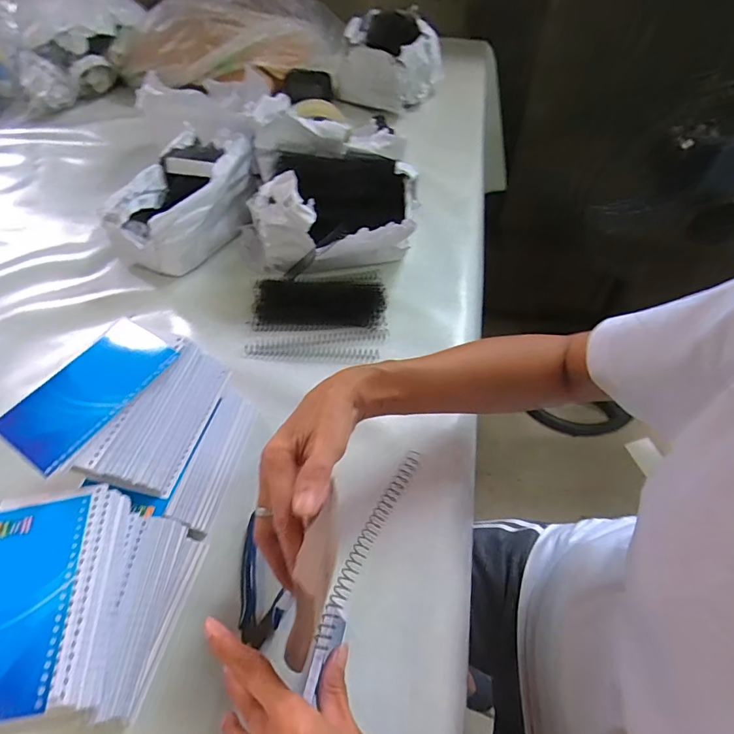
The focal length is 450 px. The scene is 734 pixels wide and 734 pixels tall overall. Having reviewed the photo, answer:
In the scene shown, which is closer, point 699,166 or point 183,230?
point 183,230

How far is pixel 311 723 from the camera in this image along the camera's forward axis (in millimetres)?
238

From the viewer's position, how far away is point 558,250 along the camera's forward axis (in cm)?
141.9

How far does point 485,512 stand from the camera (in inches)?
52.53

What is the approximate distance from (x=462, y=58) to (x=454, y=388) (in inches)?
37.14

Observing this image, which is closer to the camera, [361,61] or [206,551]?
[206,551]

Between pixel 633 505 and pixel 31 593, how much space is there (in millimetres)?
1441

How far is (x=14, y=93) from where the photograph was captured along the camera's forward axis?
0.887m

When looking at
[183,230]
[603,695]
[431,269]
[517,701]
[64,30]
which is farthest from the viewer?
[64,30]

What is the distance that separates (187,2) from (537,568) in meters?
1.052

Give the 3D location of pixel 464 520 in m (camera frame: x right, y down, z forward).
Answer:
(0.090, 0.141, 0.418)

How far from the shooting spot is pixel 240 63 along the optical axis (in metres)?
0.824

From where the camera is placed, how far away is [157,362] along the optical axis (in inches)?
14.96

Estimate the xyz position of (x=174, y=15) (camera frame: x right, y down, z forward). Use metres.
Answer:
(-0.352, -0.641, 0.828)

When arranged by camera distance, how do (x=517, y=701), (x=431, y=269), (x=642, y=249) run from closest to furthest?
(x=517, y=701) < (x=431, y=269) < (x=642, y=249)

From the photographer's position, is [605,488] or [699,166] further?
[605,488]

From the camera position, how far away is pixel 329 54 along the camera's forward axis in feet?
2.803

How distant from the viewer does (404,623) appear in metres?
0.366

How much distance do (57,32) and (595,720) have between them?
1240 millimetres

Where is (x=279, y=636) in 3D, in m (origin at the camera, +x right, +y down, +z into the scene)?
(-0.068, 0.209, 0.352)

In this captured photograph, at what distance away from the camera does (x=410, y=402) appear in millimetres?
381

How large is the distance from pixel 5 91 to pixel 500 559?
1209 mm

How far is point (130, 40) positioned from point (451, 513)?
1.051 meters
